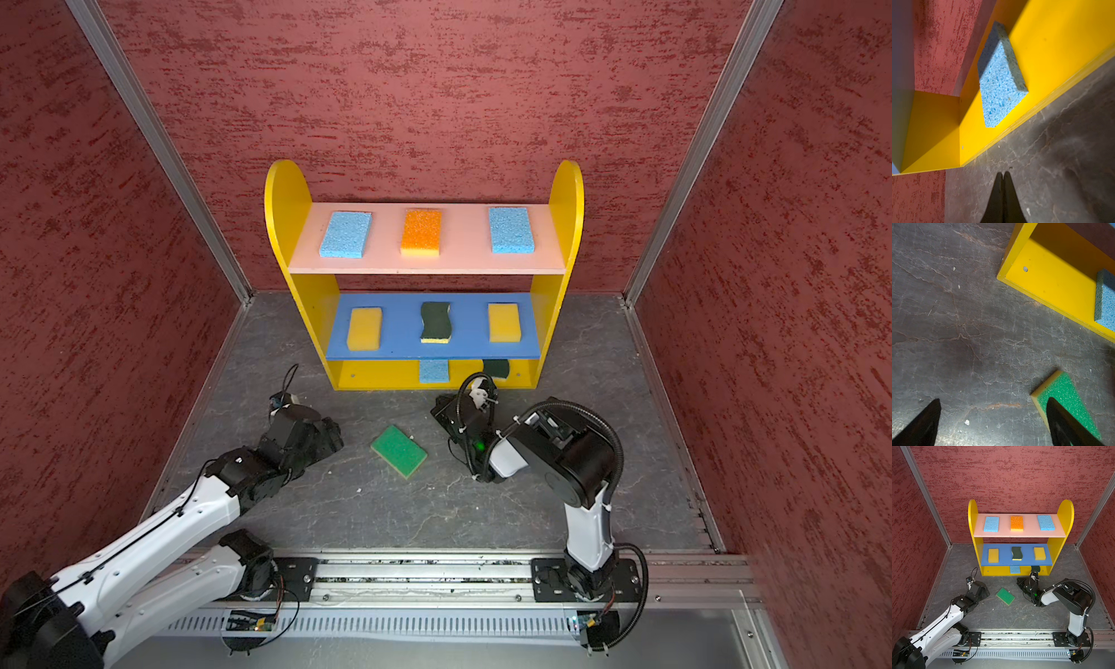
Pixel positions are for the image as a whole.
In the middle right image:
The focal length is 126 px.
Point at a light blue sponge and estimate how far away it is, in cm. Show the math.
Pixel: (1110, 304)
Endpoints: (1110, 272), (1111, 330)
Apparent size = sqrt((1111 - 1110)**2 + (330 - 272)**2) = 58 px
Real size ~ 12.2 cm
Depth = focal length * real size / apparent size = 126 * 12.2 / 58 = 26.5 cm
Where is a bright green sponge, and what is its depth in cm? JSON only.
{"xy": [1066, 395], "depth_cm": 19.6}
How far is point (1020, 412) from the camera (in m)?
0.190
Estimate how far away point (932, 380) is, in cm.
16.3
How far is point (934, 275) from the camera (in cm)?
18.8
